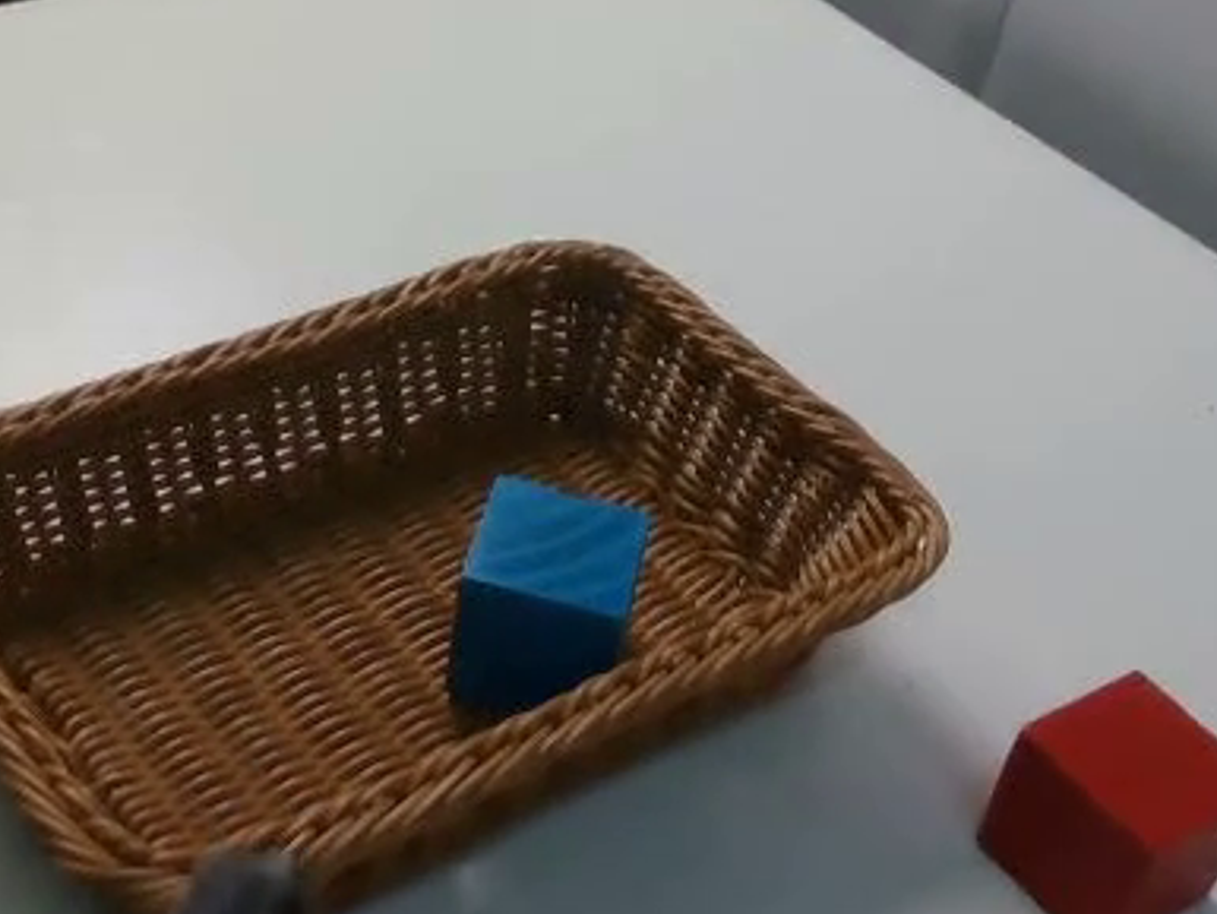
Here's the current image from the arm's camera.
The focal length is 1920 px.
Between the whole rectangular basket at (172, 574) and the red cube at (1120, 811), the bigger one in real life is the whole rectangular basket.
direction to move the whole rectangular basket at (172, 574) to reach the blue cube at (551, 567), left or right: right
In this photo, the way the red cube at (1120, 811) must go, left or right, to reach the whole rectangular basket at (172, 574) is left.
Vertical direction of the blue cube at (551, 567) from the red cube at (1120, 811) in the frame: up
